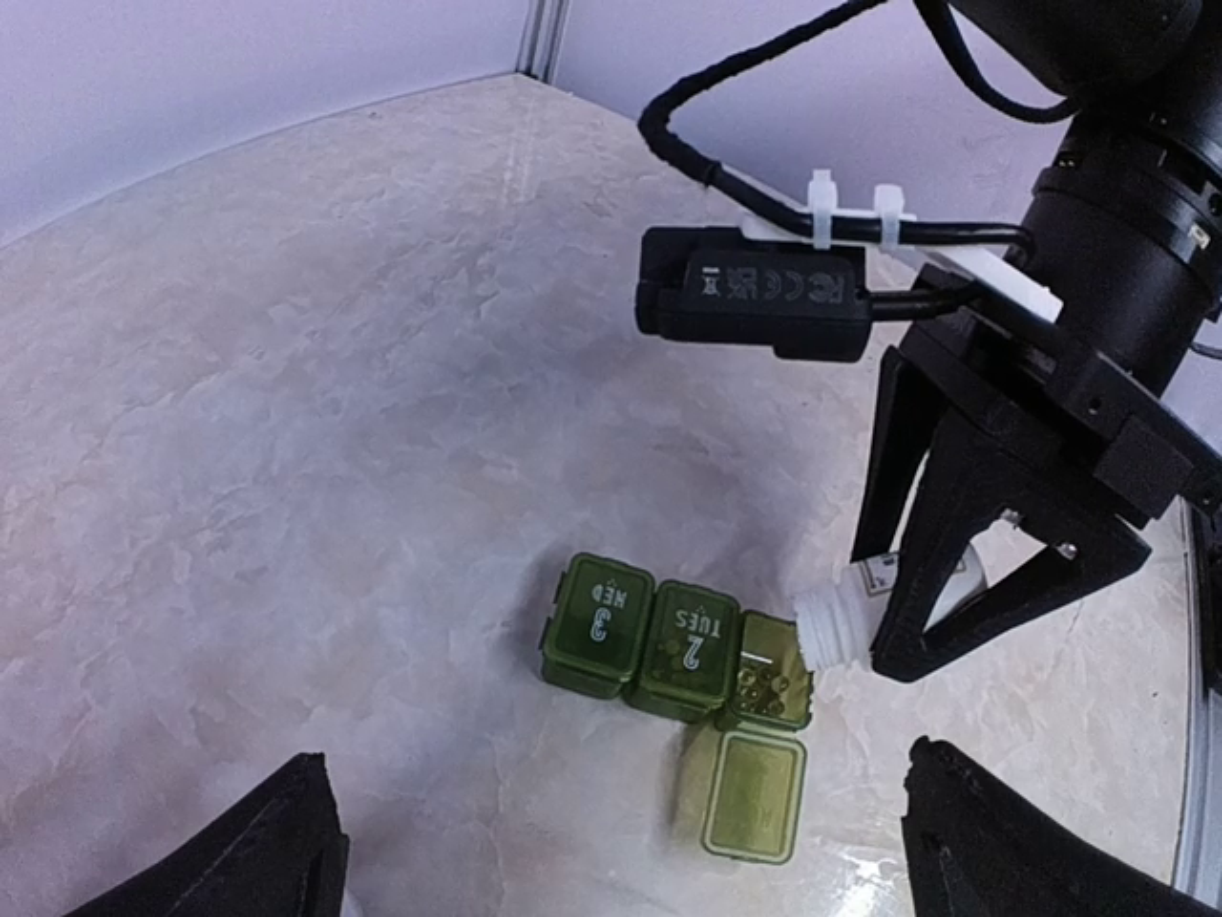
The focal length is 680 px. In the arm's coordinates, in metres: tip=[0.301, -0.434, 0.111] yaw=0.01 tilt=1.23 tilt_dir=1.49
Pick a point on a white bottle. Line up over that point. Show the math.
White bottle: pixel (842, 612)
Going straight down, the gripper lands at: (541, 880)
Gap right in the image ≈ 0.076 m
Gap up in the image ≈ 0.064 m
Image right, in the arm's axes = (cos(yaw), sin(yaw)) = (cos(0.01), sin(0.01)) = (1.000, 0.010)
Image up, in the arm's axes = (-sin(yaw), cos(yaw)) = (-0.010, 1.000)
Move = gap right × image right + gap up × image up = 0.076 × (1.000, 0.010) + 0.064 × (-0.010, 1.000) = (0.075, 0.065) m
Goal = tip + move = (0.301, -0.434) + (0.075, 0.065) = (0.376, -0.369) m
Distance to move = √(0.075² + 0.065²) = 0.099 m
Lined up already (within 0.02 m)? 0.099 ≥ 0.02, so no
